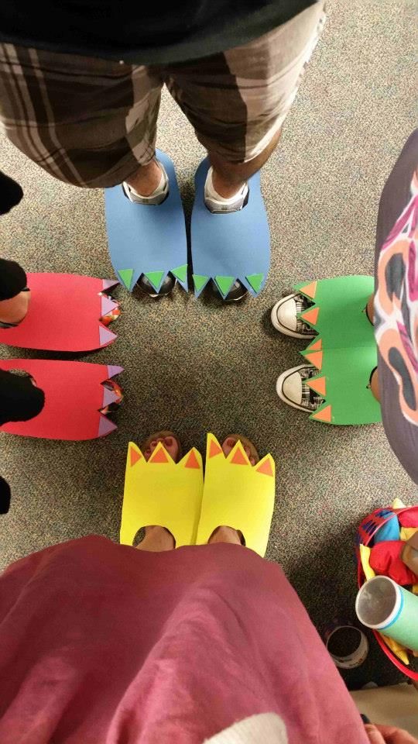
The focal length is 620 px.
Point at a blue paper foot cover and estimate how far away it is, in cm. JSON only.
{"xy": [148, 235], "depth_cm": 123.2}
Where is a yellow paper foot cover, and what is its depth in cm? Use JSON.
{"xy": [237, 494], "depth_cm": 120.2}
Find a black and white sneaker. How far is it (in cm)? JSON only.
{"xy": [299, 388], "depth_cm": 122.2}
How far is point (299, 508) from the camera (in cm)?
122.3
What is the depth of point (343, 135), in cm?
130.4
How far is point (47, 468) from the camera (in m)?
1.242
